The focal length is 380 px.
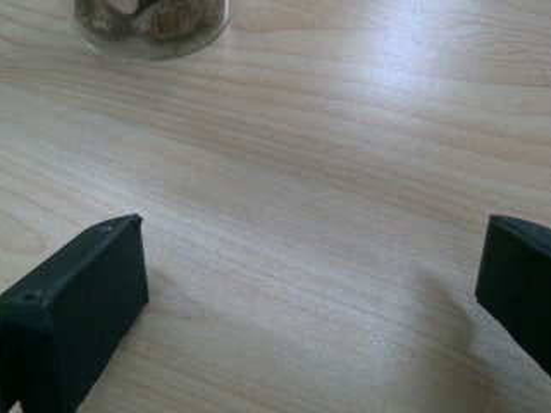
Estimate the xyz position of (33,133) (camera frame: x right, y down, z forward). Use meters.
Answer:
(-0.079, -0.024, 0.122)

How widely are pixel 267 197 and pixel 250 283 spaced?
2.8 centimetres

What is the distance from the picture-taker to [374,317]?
99 mm

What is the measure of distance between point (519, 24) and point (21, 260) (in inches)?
8.49

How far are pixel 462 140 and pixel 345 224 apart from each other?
0.057 metres

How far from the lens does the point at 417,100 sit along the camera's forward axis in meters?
0.140

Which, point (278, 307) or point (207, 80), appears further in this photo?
point (207, 80)

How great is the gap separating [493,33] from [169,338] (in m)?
0.179

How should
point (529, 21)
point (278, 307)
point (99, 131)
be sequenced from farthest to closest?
point (529, 21) > point (99, 131) > point (278, 307)

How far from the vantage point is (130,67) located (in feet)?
0.457

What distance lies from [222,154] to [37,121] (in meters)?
0.063

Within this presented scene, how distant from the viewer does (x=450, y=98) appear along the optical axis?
0.465 feet

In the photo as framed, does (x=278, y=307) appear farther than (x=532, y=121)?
No

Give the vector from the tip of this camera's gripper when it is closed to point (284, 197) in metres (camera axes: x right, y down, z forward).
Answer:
(-0.007, -0.009, 0.003)

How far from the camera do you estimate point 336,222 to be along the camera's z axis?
0.369ft

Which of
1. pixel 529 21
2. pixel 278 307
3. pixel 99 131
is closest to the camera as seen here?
pixel 278 307

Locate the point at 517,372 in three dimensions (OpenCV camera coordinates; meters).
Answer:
(0.062, 0.042, 0.094)

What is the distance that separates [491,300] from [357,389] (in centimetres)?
3.8

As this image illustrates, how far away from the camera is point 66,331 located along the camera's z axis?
5.9cm

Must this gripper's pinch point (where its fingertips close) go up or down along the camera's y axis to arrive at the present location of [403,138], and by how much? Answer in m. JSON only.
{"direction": "up", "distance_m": 0.030}

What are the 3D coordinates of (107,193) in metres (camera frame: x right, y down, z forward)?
(-0.050, -0.004, 0.113)

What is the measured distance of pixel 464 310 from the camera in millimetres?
101

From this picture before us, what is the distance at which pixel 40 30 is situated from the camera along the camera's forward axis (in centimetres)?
14.7

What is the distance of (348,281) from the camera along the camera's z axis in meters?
0.103

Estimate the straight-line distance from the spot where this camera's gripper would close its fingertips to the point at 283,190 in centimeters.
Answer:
1.5

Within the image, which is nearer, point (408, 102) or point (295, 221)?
point (295, 221)

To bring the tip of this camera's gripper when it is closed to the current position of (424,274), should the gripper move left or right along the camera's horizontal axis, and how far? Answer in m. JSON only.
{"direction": "right", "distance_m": 0.032}
